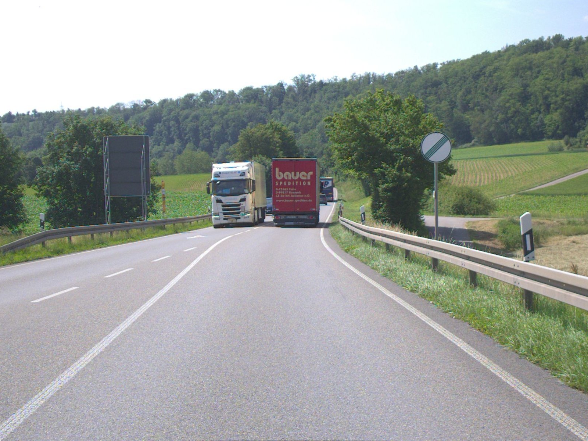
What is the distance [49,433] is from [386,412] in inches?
92.7

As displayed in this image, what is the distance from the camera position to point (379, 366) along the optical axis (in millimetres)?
11292

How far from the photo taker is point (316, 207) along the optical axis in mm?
70948

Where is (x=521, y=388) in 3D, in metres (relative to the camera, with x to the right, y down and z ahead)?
(1.80, 1.32, 10.00)

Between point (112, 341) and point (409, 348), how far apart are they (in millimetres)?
3151

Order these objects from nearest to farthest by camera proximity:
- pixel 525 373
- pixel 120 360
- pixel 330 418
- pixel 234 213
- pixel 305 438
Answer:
pixel 305 438 → pixel 330 418 → pixel 525 373 → pixel 120 360 → pixel 234 213

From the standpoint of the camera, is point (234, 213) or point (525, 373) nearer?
point (525, 373)

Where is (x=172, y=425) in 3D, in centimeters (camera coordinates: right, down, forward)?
(-80, 134, 827)

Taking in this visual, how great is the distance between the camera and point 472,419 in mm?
8536

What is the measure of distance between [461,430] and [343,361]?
3.56 m

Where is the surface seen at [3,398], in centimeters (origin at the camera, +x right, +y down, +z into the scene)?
(-220, 134, 953)

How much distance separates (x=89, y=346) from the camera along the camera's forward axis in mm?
12983

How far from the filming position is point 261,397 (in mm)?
9579

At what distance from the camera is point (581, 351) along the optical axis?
10880 mm

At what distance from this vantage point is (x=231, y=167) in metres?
77.0

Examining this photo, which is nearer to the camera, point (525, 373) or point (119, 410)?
point (119, 410)

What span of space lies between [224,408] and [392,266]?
17.5 meters

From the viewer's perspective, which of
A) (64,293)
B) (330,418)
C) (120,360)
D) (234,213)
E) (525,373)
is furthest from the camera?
(234,213)

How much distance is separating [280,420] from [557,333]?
4505 millimetres

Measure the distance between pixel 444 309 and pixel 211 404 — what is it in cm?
832

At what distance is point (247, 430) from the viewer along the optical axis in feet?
27.1

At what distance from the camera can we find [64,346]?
1279 centimetres

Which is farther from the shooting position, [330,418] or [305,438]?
[330,418]
